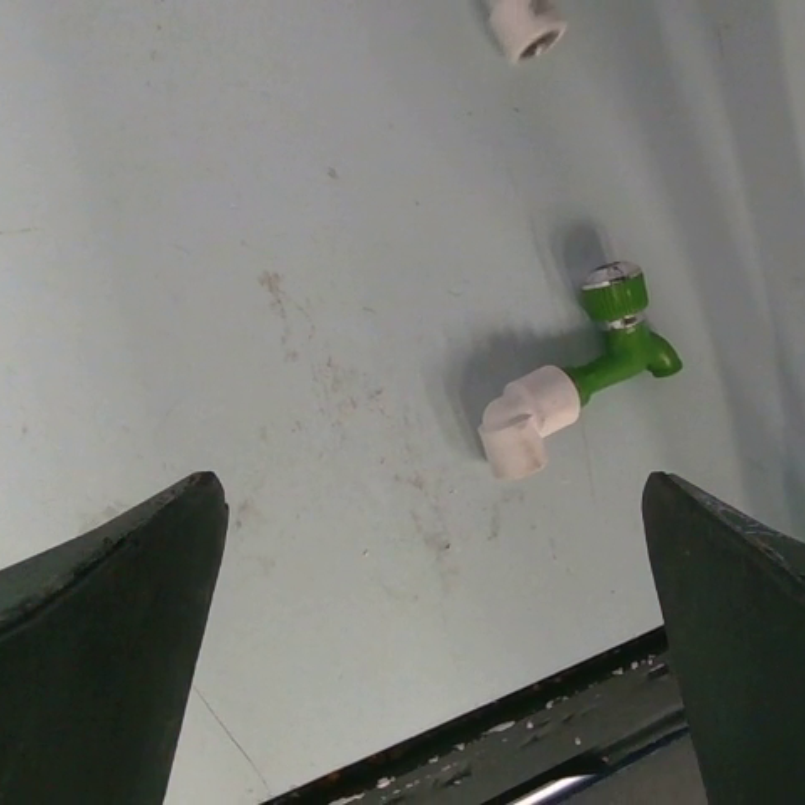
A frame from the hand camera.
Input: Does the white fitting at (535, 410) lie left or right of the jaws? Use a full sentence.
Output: Relative to the end effector, the white fitting at (535, 410) falls on the right.
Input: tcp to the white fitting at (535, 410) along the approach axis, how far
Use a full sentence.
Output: Depth-wise, along the approach, the white fitting at (535, 410) lies in front of the fingers by 17.5 cm.
